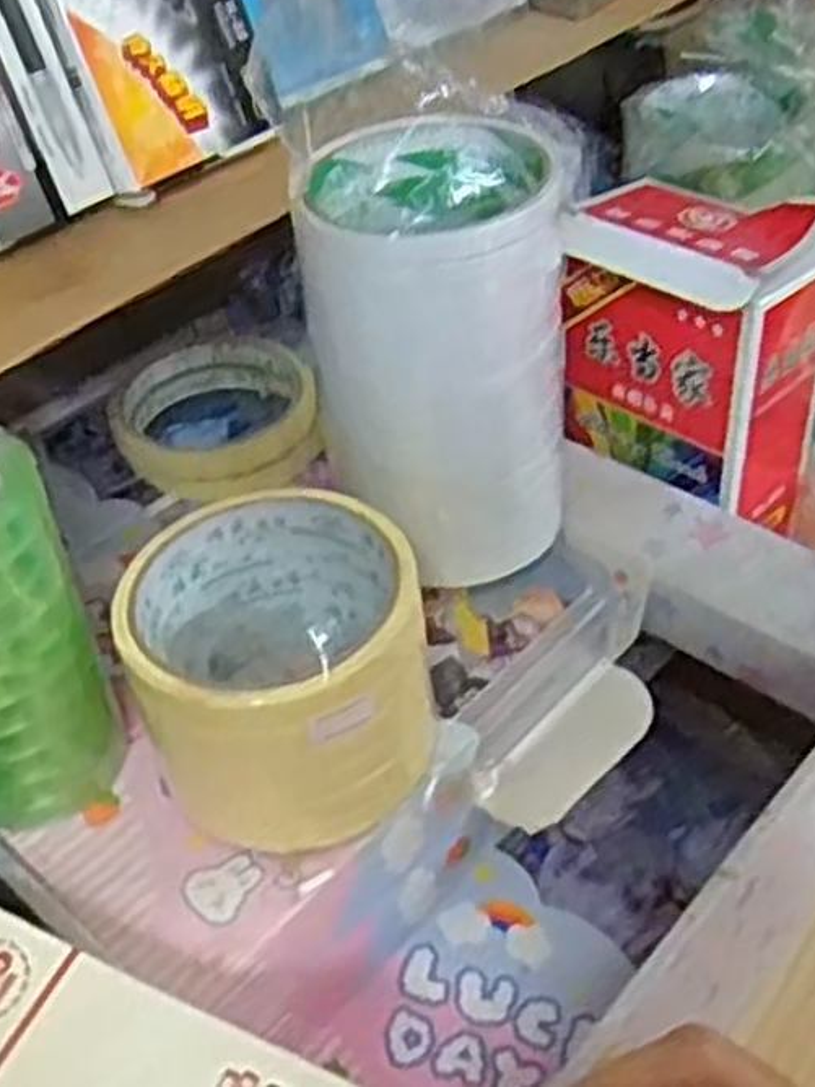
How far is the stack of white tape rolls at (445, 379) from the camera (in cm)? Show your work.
Edges: (428, 113), (428, 587)
Real span ~ 16.8 cm
Span in pixels = 587 - 113 = 474 px
Focal length ~ 1200 px
Distance = focal length * real span / span in pixels = 1200 * 16.8 / 474 = 42.5 cm
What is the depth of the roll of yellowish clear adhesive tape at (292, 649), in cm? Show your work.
Edges: (276, 489), (278, 855)
Real span ~ 11.4 cm
Span in pixels = sqrt((278 - 276)**2 + (855 - 489)**2) = 366 px
Distance = focal length * real span / span in pixels = 1200 * 11.4 / 366 = 37.4 cm
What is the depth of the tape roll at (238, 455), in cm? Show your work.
Edges: (108, 421), (319, 421)
Real span ~ 9.0 cm
Span in pixels = 319 - 108 = 211 px
Distance = focal length * real span / span in pixels = 1200 * 9.0 / 211 = 51.2 cm
